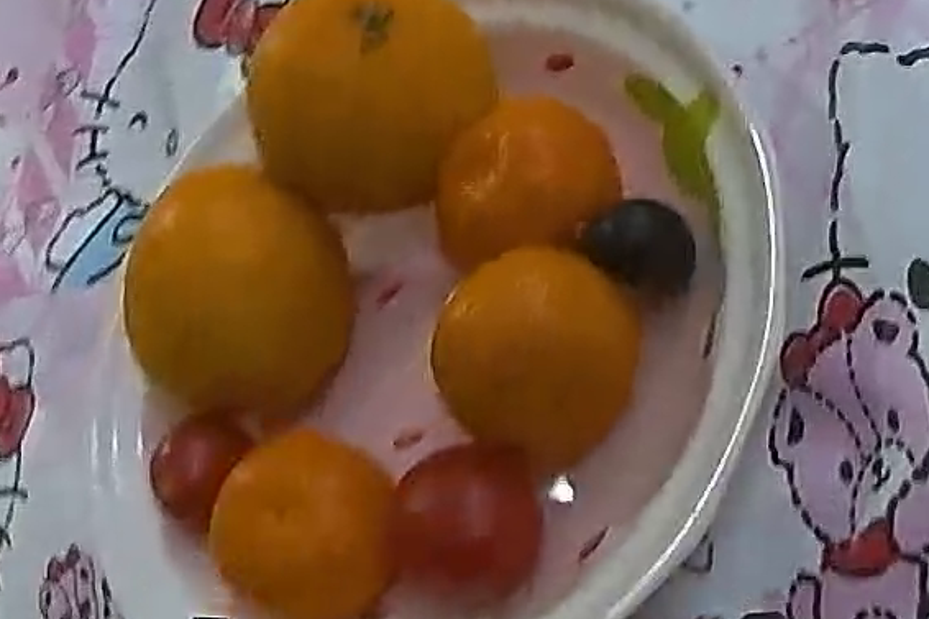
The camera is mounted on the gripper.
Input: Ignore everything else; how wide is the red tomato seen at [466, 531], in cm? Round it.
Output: About 3 cm.
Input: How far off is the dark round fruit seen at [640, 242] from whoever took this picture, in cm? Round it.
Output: About 21 cm.
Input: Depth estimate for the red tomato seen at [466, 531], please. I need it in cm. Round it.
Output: About 20 cm.
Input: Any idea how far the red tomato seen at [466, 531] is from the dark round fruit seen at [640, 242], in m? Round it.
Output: About 0.07 m.
